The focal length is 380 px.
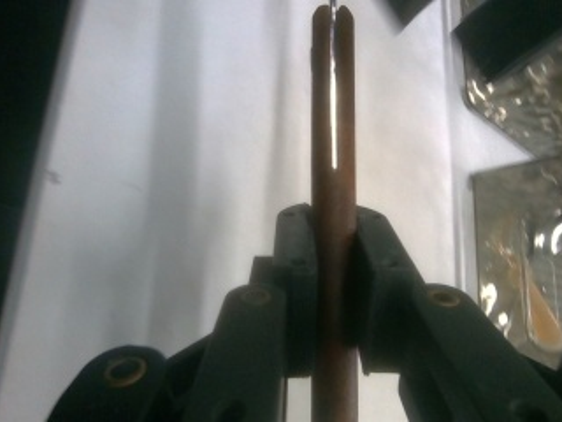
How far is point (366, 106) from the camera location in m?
0.20

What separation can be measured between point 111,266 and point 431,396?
8.7 cm

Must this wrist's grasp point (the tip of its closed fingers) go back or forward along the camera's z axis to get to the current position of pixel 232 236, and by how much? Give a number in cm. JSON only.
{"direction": "forward", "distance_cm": 2.2}

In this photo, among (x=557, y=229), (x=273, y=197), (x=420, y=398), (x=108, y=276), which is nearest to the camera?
(x=420, y=398)

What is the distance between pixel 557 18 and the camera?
10.0 centimetres

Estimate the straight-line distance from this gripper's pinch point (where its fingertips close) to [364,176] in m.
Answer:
0.08

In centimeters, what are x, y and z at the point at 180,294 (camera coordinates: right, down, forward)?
(-3.1, 2.6, 11.9)

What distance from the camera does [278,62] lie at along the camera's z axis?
160 millimetres

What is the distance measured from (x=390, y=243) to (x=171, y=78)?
0.301ft

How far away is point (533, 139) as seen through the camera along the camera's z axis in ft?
1.06

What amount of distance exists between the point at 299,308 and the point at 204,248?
0.06 metres

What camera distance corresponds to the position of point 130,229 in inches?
4.44

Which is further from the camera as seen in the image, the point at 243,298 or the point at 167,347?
the point at 167,347

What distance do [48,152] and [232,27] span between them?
0.08m

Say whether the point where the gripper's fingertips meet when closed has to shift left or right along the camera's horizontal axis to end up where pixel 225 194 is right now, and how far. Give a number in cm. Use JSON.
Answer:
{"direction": "left", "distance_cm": 3.2}

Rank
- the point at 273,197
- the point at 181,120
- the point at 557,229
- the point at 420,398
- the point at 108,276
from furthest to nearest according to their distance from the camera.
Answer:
1. the point at 557,229
2. the point at 273,197
3. the point at 181,120
4. the point at 108,276
5. the point at 420,398

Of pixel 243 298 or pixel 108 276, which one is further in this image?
pixel 108 276

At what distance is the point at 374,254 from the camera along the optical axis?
0.08 meters

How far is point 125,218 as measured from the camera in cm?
11.2

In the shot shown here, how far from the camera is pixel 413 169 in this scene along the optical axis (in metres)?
0.22

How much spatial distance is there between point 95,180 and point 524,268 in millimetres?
234

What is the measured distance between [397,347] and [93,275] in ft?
0.26

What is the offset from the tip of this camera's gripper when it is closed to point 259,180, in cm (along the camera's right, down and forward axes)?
(-2.1, -1.8, 3.3)

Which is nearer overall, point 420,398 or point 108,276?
point 420,398

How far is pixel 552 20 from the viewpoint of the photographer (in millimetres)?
101

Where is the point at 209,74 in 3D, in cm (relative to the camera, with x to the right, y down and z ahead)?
(-2.5, -4.9, 13.7)

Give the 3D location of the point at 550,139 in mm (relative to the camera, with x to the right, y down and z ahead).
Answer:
(233, -61, 319)
